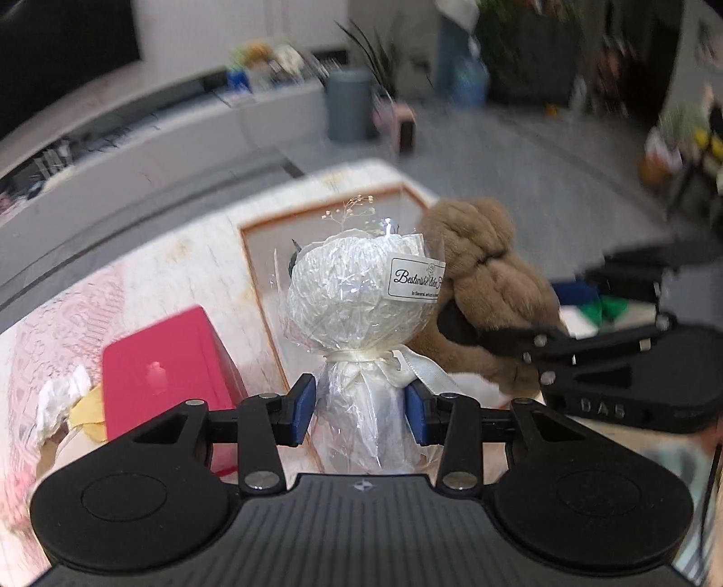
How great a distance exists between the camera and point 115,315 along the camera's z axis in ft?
1.281

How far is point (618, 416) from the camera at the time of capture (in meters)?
0.105

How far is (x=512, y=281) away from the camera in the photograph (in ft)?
0.643

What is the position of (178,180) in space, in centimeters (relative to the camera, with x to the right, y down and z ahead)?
(-88.9, -58.7, 136.8)

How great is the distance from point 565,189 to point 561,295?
4.885 ft

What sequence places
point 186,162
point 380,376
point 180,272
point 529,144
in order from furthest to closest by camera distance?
point 529,144, point 186,162, point 180,272, point 380,376

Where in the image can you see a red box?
(158,361)

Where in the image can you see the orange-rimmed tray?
[257, 270]

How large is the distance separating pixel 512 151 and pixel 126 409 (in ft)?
6.243

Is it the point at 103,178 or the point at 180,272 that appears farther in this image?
the point at 103,178

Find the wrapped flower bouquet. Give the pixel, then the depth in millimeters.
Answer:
(356, 289), 127 millimeters

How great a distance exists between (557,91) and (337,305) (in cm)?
333.0

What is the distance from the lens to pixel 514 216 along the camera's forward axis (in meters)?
1.178

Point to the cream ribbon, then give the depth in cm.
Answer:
(409, 363), 13.6 cm

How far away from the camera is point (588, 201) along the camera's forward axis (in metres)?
1.295

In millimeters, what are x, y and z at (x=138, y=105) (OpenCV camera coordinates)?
(-1130, -989, 1182)

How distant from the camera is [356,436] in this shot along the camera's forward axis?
121 millimetres

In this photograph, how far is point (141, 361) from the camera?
22.3 centimetres

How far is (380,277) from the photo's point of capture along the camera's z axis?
4.98 inches

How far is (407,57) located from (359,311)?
231.8 cm

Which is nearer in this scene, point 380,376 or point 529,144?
point 380,376

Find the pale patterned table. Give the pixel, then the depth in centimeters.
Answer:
(190, 252), 47.1 centimeters
